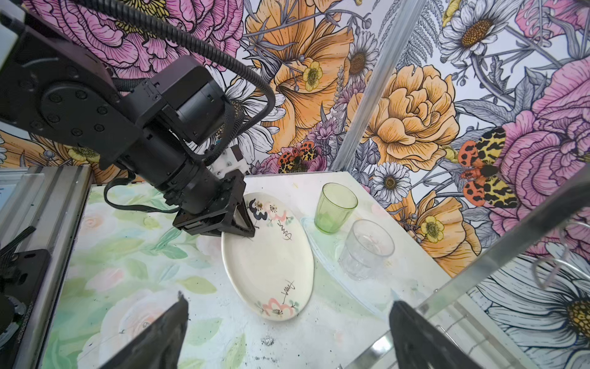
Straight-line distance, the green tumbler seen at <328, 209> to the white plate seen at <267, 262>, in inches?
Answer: 6.7 inches.
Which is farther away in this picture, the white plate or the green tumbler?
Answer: The green tumbler.
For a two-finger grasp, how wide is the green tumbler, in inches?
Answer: 2.8 inches.
